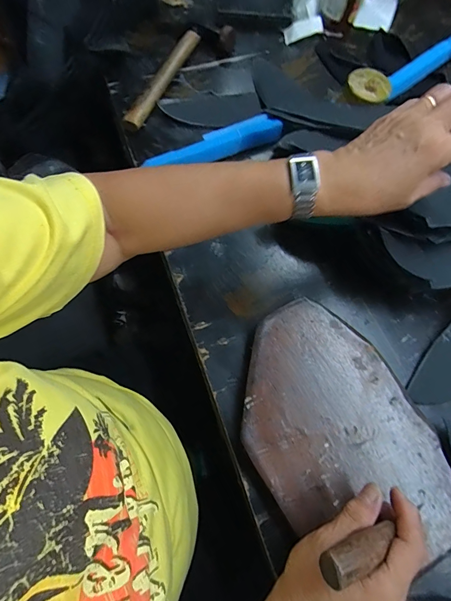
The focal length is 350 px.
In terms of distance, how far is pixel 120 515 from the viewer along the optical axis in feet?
0.78

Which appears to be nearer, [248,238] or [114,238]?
[114,238]

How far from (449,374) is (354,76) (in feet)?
1.21

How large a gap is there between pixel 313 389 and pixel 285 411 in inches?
1.49

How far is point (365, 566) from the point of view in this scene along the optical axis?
243mm

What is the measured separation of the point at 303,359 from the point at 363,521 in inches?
6.00

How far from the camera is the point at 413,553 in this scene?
0.815 feet

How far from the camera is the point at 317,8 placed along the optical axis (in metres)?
0.57

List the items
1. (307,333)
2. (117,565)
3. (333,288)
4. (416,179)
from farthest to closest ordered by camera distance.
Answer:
1. (333,288)
2. (307,333)
3. (416,179)
4. (117,565)

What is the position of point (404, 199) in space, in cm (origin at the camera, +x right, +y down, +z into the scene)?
(15.2, -8.6, 29.3)

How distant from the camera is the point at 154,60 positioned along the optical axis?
55.6 cm

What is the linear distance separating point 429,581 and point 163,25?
2.670ft

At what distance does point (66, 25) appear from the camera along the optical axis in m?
0.56

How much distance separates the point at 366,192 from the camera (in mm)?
281

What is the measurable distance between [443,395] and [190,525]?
0.32 m

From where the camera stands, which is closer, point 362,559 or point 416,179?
point 362,559

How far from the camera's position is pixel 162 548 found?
292 mm

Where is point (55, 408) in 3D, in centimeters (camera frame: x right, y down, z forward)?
(-10.9, 6.9, 22.2)

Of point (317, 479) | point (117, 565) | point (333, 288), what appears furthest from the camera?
point (333, 288)

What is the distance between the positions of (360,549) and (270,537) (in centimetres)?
11.1

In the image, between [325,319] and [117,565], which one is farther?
[325,319]

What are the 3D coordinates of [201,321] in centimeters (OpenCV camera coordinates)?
(-2.8, 2.4, 40.4)

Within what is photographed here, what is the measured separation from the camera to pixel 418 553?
248 millimetres
